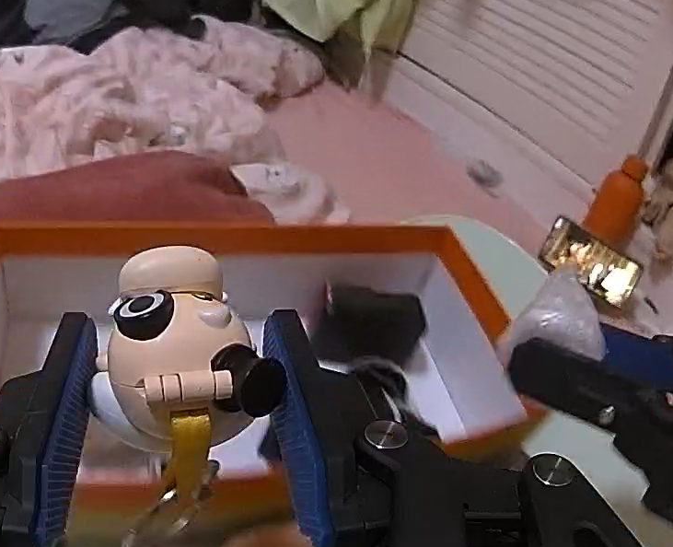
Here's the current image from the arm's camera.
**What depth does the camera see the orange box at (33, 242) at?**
8.9 in.

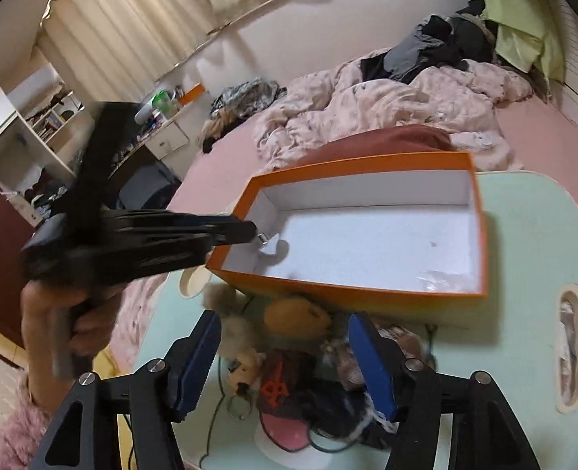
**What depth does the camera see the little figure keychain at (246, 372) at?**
7.3 in.

